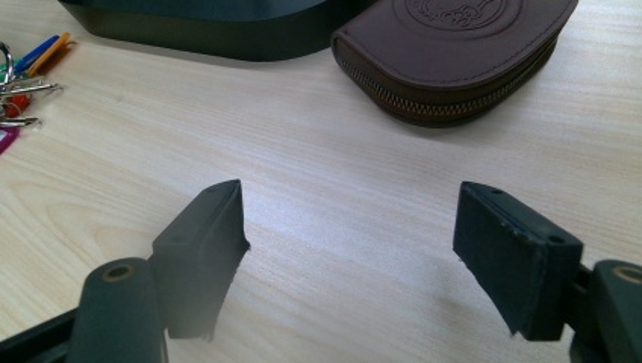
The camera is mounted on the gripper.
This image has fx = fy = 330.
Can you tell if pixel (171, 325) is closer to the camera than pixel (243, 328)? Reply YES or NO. YES
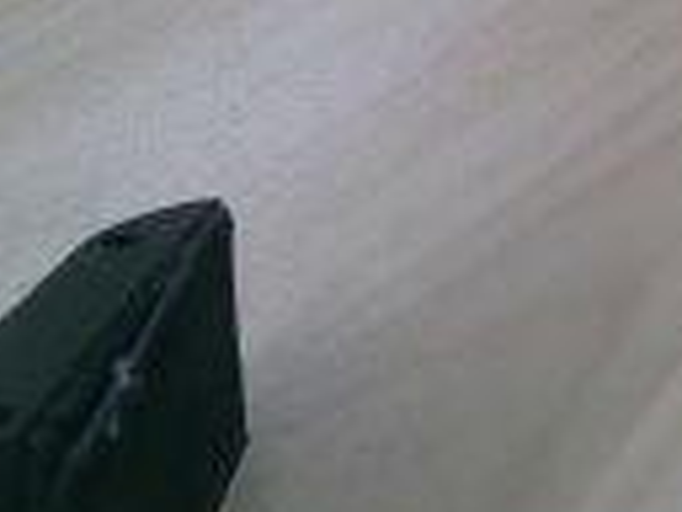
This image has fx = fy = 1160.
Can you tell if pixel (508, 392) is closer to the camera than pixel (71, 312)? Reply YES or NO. NO
